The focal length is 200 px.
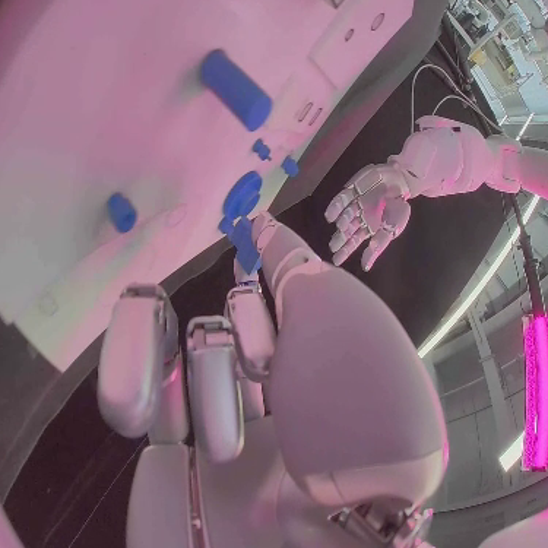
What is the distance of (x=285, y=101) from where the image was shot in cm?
16.6

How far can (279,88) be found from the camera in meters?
0.151

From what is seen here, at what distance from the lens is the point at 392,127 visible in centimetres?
59.0

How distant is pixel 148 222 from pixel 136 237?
0.53 inches

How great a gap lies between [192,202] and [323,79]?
179mm

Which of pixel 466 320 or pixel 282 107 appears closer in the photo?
pixel 282 107

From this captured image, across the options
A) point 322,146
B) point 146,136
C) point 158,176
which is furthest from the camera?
point 322,146

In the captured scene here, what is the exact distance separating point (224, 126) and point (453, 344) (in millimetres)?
3430

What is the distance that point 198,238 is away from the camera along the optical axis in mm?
245

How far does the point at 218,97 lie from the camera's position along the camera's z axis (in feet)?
0.260

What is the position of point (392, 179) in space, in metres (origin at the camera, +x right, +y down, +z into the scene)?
(0.178, -0.122, 0.257)

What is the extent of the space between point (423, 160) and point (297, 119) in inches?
6.82

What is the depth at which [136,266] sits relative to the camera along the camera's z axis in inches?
6.41

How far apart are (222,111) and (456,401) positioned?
3496 millimetres

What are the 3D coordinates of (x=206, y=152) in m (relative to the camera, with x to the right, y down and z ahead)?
(-0.049, -0.069, 0.129)

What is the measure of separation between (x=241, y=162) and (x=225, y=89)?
0.436 feet

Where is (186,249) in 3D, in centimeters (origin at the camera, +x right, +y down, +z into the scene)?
(-11.0, -2.6, 23.6)

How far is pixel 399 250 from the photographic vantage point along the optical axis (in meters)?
0.934

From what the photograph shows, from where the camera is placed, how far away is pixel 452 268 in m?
0.888

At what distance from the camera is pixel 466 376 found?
175.9 cm

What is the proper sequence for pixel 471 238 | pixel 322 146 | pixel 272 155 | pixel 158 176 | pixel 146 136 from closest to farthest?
pixel 146 136 → pixel 158 176 → pixel 272 155 → pixel 322 146 → pixel 471 238

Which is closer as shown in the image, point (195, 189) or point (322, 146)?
point (195, 189)
